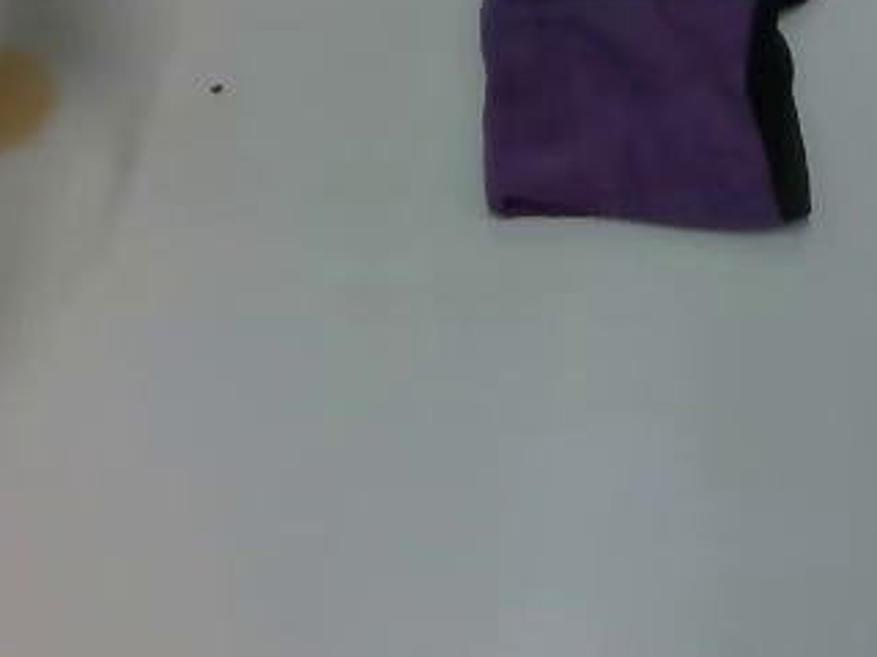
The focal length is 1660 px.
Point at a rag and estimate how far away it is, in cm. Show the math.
Position in the image: (634, 108)
Opposite edges: (486, 87), (793, 87)
Size in pixels = 793 - 486 = 307 px
Physical size: about 10.9 cm
Depth = focal length * physical size / size in pixels = 1660 * 10.9 / 307 = 58.9 cm
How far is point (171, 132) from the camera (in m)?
0.580
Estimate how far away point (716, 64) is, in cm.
59.8
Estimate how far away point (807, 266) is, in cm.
56.4
